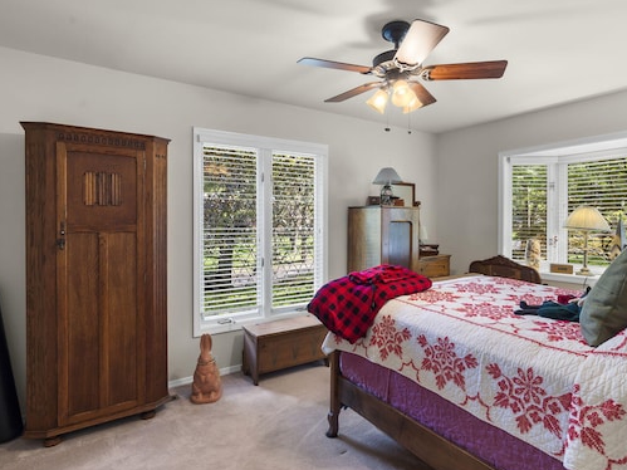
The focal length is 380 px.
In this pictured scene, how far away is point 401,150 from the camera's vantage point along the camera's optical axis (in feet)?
15.0

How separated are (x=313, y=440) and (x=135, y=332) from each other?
1377mm

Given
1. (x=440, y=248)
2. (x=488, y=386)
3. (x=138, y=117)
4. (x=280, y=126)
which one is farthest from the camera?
(x=440, y=248)

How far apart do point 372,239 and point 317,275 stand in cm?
70

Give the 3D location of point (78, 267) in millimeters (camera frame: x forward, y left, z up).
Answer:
(2483, 1460, -196)

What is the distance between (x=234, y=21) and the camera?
2159 mm

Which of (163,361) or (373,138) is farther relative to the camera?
(373,138)

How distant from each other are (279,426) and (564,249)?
11.7 feet

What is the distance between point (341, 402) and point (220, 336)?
1.45 m

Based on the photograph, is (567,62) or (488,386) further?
(567,62)

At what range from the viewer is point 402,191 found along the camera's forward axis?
179 inches

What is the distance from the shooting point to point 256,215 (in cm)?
362

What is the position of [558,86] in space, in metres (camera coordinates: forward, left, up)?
(3.00, -2.04, 1.24)

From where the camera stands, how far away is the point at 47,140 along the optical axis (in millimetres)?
2352

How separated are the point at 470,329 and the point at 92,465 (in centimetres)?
220

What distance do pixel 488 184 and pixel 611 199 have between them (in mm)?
1208

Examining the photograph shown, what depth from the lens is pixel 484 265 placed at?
4079 mm

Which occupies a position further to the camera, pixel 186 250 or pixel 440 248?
pixel 440 248

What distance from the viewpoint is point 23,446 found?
8.09ft

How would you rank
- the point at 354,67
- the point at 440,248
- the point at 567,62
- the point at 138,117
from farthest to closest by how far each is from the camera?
the point at 440,248
the point at 138,117
the point at 567,62
the point at 354,67

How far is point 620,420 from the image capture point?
3.66ft

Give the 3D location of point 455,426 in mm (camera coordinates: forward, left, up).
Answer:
(1674, -631, -845)

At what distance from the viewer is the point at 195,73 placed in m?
2.97
